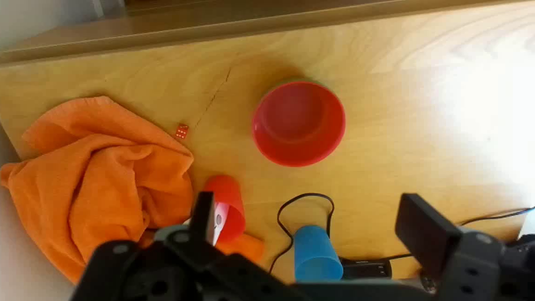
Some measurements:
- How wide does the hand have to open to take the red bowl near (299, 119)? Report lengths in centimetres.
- ~12.0 centimetres
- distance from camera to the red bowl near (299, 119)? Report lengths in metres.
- ~0.476 metres
